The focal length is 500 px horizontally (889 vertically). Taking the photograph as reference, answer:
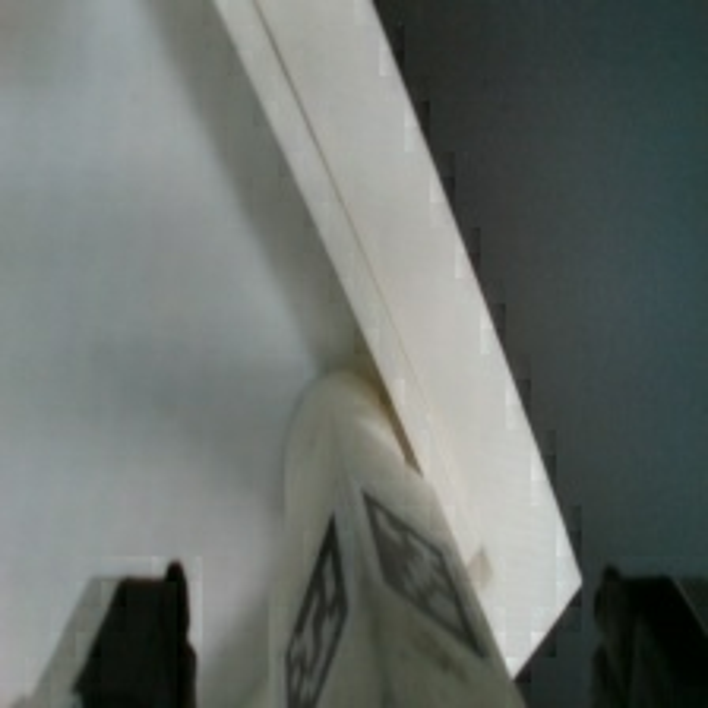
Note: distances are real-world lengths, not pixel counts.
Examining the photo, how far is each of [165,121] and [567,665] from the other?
0.534ft

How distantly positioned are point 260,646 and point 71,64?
0.105 metres

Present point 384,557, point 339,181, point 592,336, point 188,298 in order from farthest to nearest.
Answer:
point 592,336, point 188,298, point 339,181, point 384,557

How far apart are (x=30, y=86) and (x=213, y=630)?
0.097 metres

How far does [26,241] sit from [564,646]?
18.0 cm

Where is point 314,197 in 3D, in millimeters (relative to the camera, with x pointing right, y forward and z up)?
(-10, 115, 20)

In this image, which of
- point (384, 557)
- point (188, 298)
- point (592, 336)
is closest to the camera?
point (384, 557)

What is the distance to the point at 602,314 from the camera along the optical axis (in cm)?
16.0

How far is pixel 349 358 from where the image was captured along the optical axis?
0.481 ft

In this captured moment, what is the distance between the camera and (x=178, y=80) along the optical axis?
0.425 feet

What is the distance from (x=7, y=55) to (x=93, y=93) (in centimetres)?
2.0

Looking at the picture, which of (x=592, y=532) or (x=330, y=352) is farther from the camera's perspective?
(x=592, y=532)

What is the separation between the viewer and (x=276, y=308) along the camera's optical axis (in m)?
0.141

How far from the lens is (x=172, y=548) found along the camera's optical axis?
0.481 ft

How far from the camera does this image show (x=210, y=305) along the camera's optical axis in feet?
0.454

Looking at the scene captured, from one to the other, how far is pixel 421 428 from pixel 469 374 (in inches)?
0.56

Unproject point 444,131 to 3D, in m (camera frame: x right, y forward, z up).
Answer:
(0.024, 0.144, 0.035)

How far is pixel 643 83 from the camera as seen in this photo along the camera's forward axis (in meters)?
0.152

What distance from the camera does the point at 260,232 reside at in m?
0.138

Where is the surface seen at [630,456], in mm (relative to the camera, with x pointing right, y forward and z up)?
(91, 168, -20)

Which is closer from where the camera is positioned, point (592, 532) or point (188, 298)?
point (188, 298)

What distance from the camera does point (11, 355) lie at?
0.133 metres

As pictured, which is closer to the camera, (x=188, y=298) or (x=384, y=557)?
(x=384, y=557)
